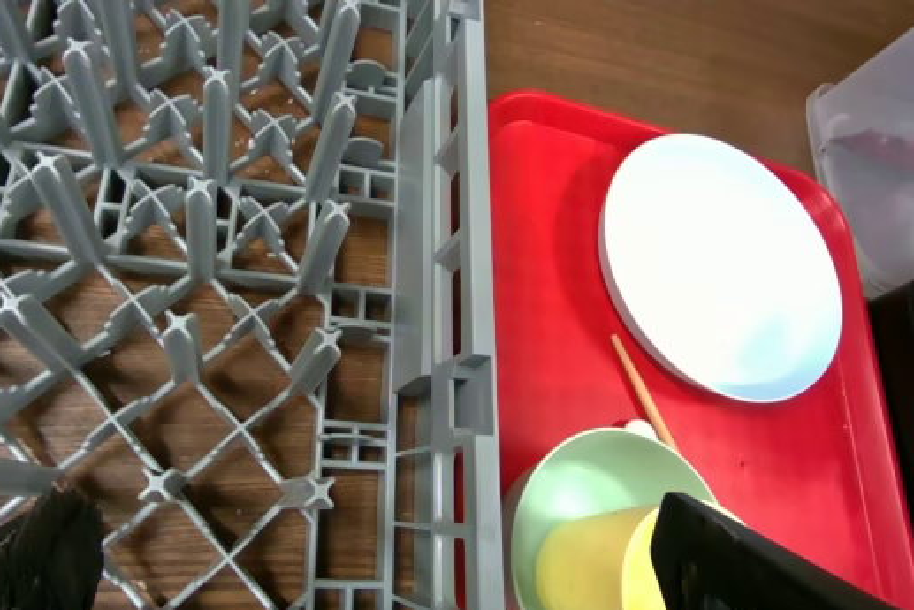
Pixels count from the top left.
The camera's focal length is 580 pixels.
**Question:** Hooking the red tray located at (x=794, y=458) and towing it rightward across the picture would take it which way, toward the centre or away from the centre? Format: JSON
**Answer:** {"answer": "away from the centre"}

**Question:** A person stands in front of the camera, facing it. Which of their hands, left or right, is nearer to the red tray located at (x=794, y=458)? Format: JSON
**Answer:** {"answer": "left"}

